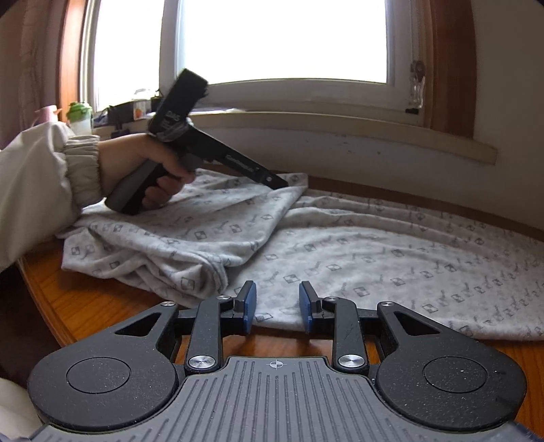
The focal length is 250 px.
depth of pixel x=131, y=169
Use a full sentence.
Pixel x=131, y=169 lies at roughly 0.223 m from the camera.
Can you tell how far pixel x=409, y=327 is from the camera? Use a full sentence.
From the lens, pixel x=409, y=327 is about 0.073 m away.
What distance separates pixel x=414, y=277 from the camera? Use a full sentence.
The depth at pixel x=414, y=277 is 0.155 m.
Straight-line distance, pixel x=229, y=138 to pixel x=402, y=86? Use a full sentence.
Measured point to point, pixel x=229, y=138 and pixel x=402, y=86 are 0.321 m apart.
